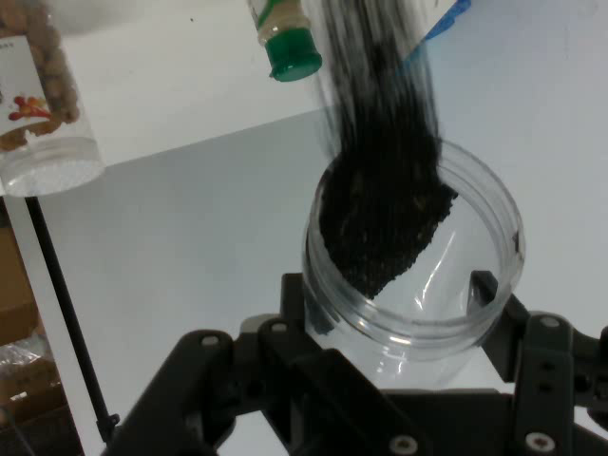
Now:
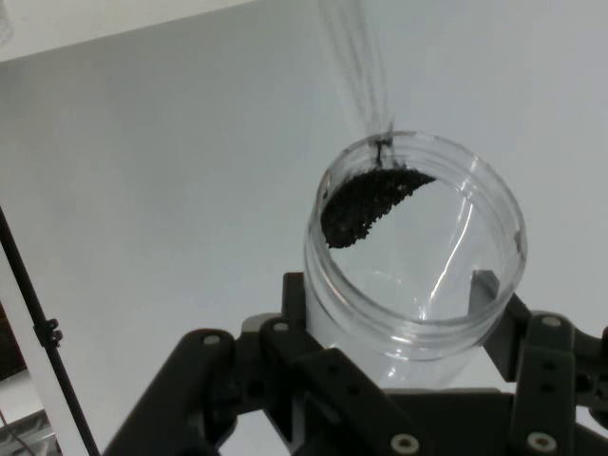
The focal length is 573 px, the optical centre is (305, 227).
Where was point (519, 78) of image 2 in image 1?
[574, 176]
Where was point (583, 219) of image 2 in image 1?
out of view
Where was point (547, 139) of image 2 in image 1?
out of view
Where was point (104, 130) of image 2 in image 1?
[170, 228]
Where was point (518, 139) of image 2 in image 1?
[578, 235]
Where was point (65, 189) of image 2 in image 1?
[131, 284]
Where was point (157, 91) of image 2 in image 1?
[220, 191]
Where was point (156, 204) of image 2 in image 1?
[216, 298]
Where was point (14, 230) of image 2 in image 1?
[83, 324]
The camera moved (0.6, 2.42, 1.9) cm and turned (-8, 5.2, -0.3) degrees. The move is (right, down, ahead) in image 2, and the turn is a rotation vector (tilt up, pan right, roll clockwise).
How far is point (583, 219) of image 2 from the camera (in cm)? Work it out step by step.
Match in image 1: out of view, so can't triangulate
Depth ≈ 91.3 cm
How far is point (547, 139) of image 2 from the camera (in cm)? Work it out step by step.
Match in image 1: out of view, so can't triangulate
Depth ≈ 88.4 cm
